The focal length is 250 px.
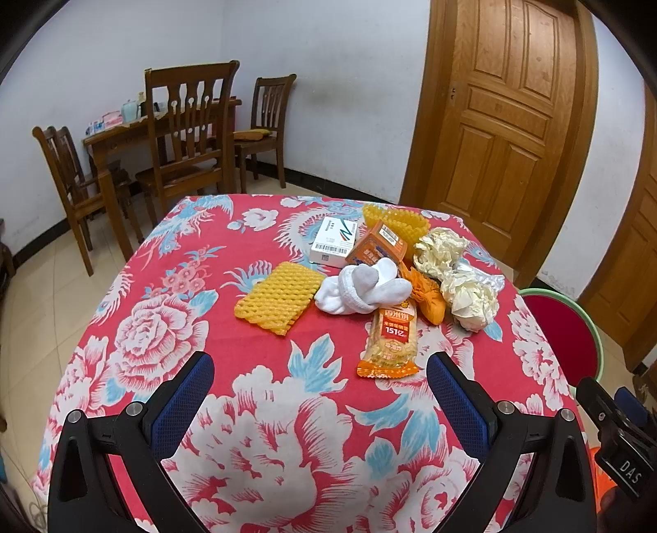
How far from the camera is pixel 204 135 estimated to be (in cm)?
88.9

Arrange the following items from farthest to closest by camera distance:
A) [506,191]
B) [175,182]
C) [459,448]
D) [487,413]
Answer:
[506,191] > [175,182] > [459,448] > [487,413]

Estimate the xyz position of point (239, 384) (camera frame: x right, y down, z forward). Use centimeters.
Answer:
(-6.6, 8.3, 18.3)

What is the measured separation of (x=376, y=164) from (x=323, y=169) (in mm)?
432

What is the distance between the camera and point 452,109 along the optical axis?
3.689 feet

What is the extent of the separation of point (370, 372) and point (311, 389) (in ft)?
0.159

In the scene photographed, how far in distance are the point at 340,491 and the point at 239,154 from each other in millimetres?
1700

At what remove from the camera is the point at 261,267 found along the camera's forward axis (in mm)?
294

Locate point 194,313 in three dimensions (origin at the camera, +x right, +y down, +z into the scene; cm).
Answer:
(-13.0, 3.3, 23.2)

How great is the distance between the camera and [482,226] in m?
1.381

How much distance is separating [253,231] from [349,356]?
9.14 inches

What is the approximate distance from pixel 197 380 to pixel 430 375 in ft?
0.338

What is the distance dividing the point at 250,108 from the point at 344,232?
2113 mm

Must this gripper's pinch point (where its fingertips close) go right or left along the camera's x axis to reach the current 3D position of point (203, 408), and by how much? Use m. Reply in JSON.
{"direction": "left", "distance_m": 0.092}

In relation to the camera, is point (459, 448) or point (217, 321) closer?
point (459, 448)

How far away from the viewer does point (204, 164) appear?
1039 mm

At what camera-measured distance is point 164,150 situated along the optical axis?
5.841 ft

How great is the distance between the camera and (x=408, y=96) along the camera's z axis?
1091mm

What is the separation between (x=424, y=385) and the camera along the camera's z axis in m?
0.193

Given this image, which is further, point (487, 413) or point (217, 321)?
point (217, 321)

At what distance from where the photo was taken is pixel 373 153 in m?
1.435

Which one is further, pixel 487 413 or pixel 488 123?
pixel 488 123

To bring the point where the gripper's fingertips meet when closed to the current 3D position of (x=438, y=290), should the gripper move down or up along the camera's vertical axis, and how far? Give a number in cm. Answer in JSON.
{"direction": "up", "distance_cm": 2.5}

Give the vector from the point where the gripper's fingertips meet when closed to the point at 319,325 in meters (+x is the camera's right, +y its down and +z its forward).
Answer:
(-0.003, 0.007, 0.107)

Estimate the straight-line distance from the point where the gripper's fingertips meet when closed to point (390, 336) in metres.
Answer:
0.095

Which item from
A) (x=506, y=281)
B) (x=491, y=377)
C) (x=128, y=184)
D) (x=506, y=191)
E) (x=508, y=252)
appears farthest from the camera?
(x=508, y=252)

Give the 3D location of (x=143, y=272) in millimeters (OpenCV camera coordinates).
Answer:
(-231, -11, 268)
